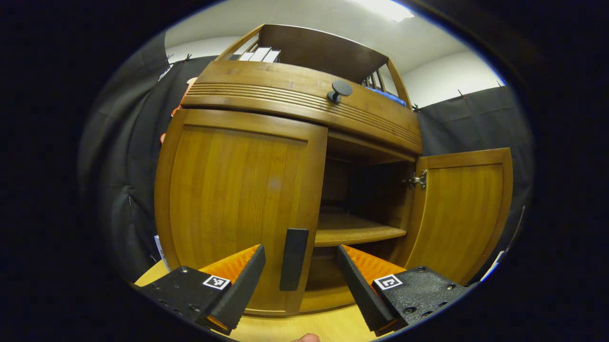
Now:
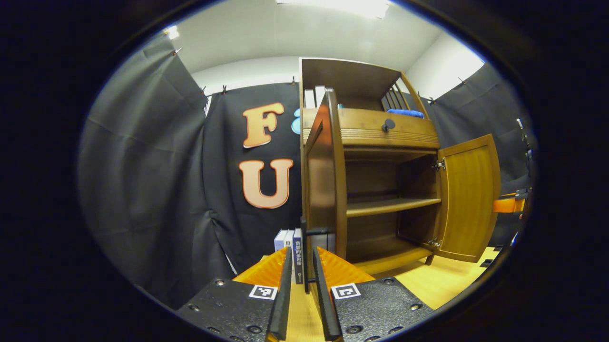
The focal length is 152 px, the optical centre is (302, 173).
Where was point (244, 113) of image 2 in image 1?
[188, 81]
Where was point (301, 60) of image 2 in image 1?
[263, 25]
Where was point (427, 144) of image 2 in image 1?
[405, 142]
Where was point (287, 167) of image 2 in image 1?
hidden
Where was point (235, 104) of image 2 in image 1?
[188, 72]
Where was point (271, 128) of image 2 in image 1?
hidden
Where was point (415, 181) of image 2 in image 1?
[372, 195]
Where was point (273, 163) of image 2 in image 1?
hidden
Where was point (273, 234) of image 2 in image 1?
hidden
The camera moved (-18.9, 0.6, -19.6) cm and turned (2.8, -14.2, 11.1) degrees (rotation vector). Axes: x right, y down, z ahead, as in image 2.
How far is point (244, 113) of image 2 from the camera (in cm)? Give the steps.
Match in image 1: (188, 81)
Lens distortion: too large to triangulate
Depth by eye ≈ 88.3 cm
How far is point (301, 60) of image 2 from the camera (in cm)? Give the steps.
Match in image 1: (263, 25)
Lens distortion: too large to triangulate
Depth by eye ≈ 58.5 cm
